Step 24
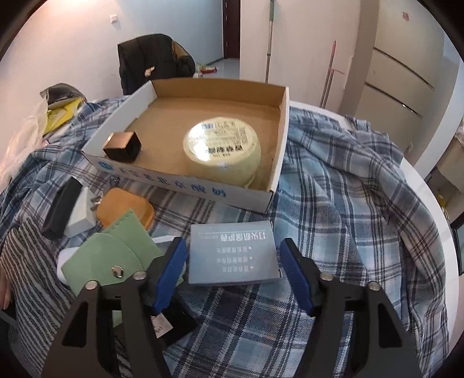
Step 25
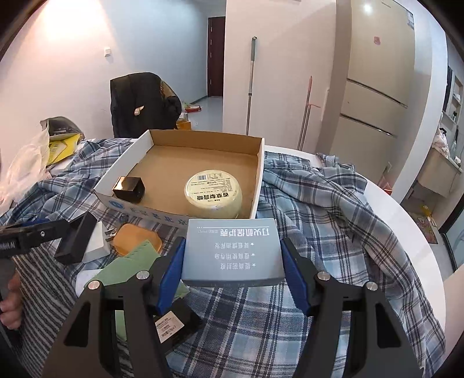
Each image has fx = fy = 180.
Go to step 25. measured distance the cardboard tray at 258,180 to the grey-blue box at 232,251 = 136 mm
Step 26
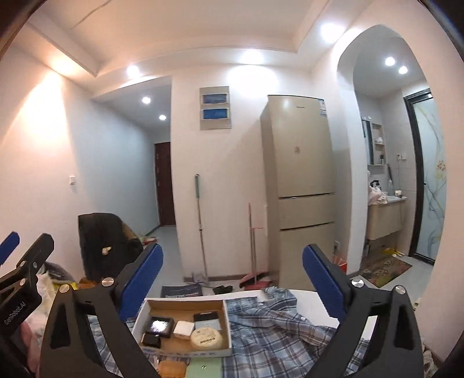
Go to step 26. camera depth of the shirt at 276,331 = 342 mm
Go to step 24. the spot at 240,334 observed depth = 100 mm
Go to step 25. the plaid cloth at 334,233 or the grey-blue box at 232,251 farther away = The plaid cloth
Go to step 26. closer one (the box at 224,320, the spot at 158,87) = The box at 224,320
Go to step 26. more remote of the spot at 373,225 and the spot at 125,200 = The spot at 125,200
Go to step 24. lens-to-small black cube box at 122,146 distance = 176 mm
